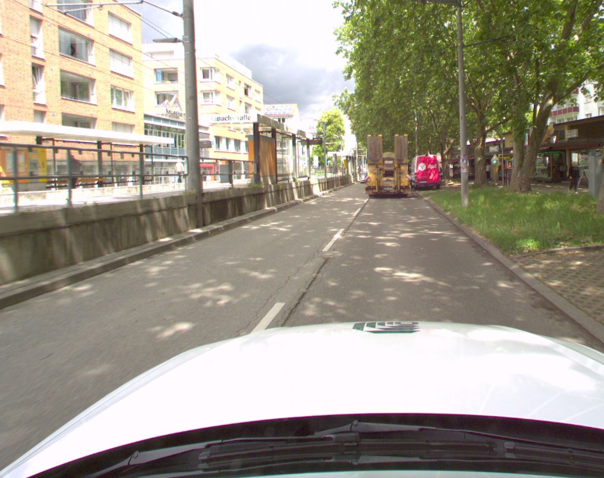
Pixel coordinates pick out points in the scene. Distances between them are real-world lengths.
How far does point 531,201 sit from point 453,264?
6.65 meters

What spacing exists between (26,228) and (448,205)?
11.4m

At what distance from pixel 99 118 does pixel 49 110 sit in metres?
4.24

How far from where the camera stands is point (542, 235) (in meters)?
6.91

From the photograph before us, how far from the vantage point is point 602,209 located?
7.94 meters

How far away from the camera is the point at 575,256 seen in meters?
6.00

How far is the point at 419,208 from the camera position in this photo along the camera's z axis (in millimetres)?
15593

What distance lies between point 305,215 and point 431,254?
24.8 ft

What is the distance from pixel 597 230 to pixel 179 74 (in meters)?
9.71

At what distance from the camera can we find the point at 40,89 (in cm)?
2694

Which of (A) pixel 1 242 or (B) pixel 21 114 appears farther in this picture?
(B) pixel 21 114

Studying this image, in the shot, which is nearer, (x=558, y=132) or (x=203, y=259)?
(x=203, y=259)

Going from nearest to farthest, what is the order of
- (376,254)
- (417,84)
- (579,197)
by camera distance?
(376,254) → (579,197) → (417,84)

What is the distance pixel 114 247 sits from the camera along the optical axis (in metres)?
7.80

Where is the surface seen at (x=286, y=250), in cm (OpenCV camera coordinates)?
(-23, 20, 825)

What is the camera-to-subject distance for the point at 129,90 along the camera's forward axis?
113 feet

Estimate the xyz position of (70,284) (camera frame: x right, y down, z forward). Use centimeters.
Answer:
(-305, 54, 640)

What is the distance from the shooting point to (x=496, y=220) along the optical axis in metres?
8.87

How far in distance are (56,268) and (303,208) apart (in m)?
11.2

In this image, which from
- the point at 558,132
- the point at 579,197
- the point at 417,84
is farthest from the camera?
the point at 558,132

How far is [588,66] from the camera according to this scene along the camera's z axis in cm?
753

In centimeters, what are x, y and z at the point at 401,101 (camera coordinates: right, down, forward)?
(800, -1085, 3035)

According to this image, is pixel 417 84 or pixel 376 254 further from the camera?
pixel 417 84
